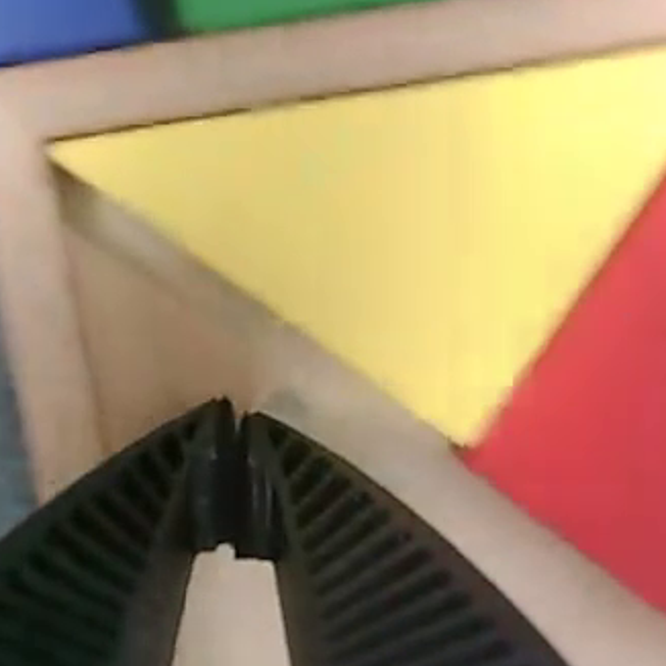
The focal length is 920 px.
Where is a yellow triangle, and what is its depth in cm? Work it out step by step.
Location: (427, 225)
Endpoints: (399, 89), (454, 440)
Apparent size = sqrt((454 - 399)^2 + (440 - 89)^2) = 355 px
True size: about 5.1 cm
Depth = focal length * true size / apparent size = 920 * 5.1 / 355 = 13.2 cm
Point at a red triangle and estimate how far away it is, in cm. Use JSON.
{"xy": [654, 436], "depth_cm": 13.6}
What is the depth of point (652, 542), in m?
0.136
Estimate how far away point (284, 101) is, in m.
0.129
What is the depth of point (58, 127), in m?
0.125
